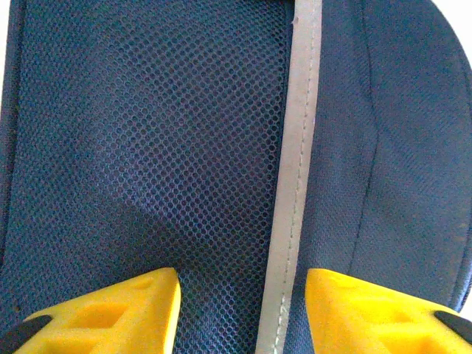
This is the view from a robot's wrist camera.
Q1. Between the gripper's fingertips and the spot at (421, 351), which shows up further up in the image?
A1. the gripper's fingertips

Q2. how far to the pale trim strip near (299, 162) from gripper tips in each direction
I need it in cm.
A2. right: 2.1, up: 3.0, forward: 2.9

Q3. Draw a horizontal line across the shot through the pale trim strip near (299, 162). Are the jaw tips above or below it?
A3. below

